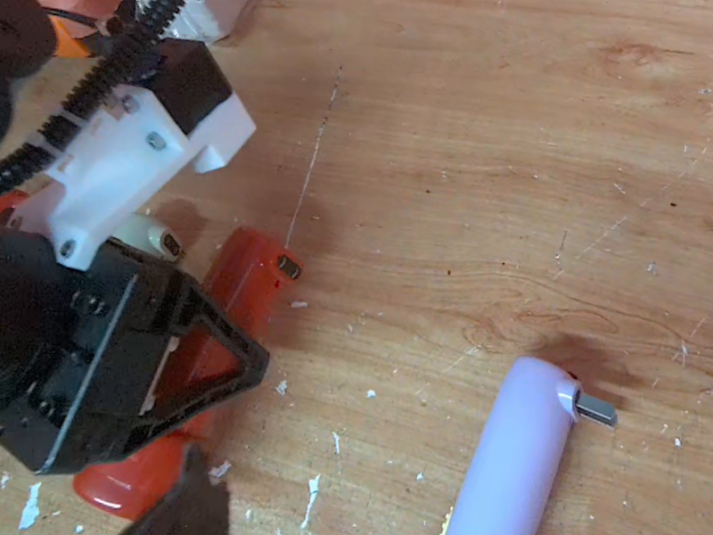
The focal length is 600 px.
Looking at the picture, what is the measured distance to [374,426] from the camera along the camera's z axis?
333 millimetres

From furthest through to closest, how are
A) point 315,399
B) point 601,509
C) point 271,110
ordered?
1. point 271,110
2. point 315,399
3. point 601,509

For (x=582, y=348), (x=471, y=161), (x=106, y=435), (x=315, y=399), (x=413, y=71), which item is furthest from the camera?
(x=413, y=71)

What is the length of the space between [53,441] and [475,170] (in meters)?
0.239

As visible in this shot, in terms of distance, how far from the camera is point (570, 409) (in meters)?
0.270

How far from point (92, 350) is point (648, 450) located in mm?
234

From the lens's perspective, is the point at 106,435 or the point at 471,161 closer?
the point at 106,435

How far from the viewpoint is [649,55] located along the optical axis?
355 millimetres

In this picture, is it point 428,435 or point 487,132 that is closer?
point 428,435

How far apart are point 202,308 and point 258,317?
0.159ft

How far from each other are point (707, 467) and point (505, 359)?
10.7 cm

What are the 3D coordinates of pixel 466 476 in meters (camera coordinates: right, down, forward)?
(0.051, 0.084, 0.276)

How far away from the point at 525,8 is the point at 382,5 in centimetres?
11.5

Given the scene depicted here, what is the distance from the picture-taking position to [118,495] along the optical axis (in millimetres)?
309

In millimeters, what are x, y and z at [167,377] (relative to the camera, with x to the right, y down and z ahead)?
(-74, 40, 292)

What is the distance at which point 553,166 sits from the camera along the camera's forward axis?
0.351 m

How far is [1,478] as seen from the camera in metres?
0.402

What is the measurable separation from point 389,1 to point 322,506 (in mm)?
331

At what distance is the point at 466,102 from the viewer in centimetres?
39.3

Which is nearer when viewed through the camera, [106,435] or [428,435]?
[106,435]

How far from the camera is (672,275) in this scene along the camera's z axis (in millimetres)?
300

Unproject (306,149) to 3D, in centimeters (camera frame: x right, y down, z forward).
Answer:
(-3.1, -7.7, 42.5)

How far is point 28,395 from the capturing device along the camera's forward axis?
9.61 inches
